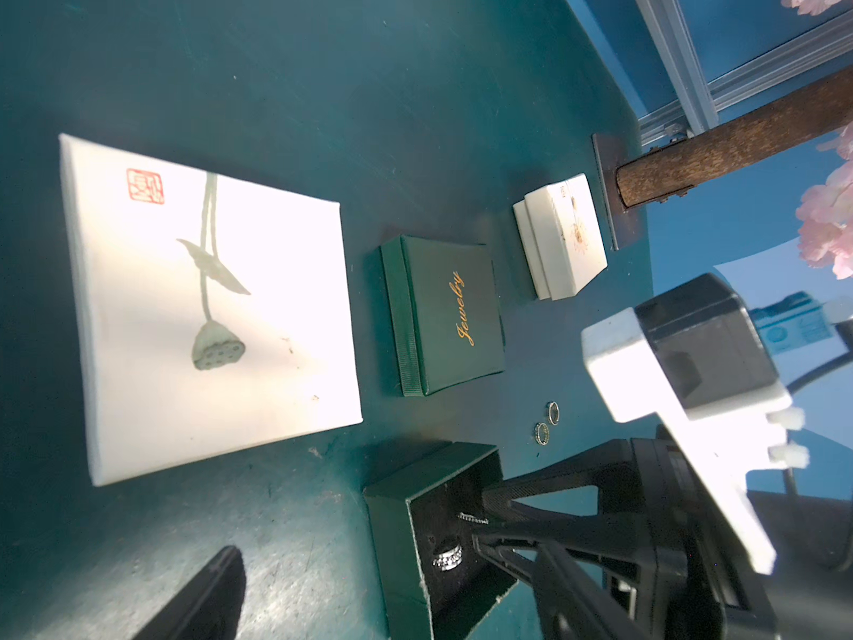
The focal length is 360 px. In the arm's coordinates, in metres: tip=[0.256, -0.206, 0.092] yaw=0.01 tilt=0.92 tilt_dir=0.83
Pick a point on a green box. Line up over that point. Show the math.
Green box: pixel (397, 558)
Spot straight below the gripper: (267, 486)
Error right in the image ≈ 0.061 m
Error up in the image ≈ -0.038 m
Image right, in the arm's axes = (cos(yaw), sin(yaw)) = (cos(0.01), sin(0.01)) = (1.000, 0.010)
Image up, in the arm's axes = (-sin(yaw), cos(yaw)) = (-0.010, 1.000)
Move = error right × image right + error up × image up = 0.061 × (1.000, 0.010) + (-0.038) × (-0.010, 1.000) = (0.061, -0.037) m
Goal = tip + move = (0.256, -0.206) + (0.061, -0.037) = (0.317, -0.243) m
Length of the move = √(0.061² + (-0.037)²) = 0.071 m
Already lined up (within 0.02 m)? 0.071 ≥ 0.02, so no
